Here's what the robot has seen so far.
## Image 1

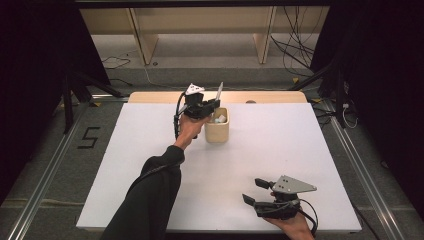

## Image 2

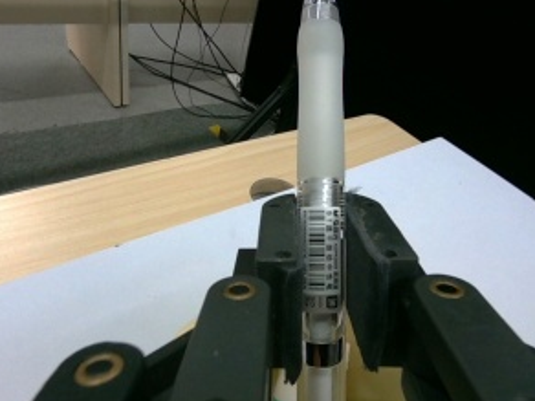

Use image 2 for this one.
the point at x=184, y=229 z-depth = 28.8 cm
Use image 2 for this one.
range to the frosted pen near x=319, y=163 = 11.0 cm
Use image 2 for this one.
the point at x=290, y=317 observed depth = 7.9 cm
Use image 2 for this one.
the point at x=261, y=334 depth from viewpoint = 6.2 cm
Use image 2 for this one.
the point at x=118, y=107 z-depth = 161.3 cm
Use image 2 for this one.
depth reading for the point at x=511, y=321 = 28.3 cm
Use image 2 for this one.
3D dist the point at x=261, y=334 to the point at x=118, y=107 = 170.7 cm
